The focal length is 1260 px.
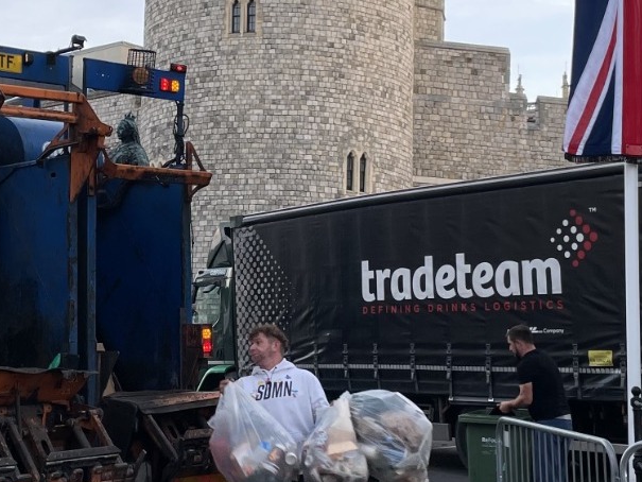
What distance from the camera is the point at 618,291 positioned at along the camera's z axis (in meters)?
13.1

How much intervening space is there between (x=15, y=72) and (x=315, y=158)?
102 feet

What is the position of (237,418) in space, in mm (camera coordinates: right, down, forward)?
(-443, 932, 6631)

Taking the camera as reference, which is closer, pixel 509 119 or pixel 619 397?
pixel 619 397

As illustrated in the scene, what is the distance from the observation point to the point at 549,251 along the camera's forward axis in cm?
1381

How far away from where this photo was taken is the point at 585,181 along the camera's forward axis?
531 inches

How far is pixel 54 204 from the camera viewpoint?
749 cm

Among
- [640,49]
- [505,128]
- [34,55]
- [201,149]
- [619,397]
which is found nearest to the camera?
[34,55]

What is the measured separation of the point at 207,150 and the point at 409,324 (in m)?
23.8

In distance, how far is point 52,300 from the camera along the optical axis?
7503mm

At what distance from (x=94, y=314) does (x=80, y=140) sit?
1.04m

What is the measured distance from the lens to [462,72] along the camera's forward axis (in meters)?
46.1

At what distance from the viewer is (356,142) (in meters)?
39.1

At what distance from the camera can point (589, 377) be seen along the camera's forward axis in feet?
43.8

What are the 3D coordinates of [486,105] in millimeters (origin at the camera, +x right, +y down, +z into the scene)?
(5896, -4883, 46132)

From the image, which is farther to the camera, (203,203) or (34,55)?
(203,203)

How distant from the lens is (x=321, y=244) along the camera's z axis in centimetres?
1660

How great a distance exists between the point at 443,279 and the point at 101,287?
7308 millimetres

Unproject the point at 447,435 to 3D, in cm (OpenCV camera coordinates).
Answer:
(158, 246, 1633)

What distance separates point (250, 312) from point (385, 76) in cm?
2333

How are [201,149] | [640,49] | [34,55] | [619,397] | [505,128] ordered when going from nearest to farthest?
1. [34,55]
2. [640,49]
3. [619,397]
4. [201,149]
5. [505,128]

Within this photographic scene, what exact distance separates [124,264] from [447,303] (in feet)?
23.8

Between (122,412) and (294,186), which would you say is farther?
(294,186)
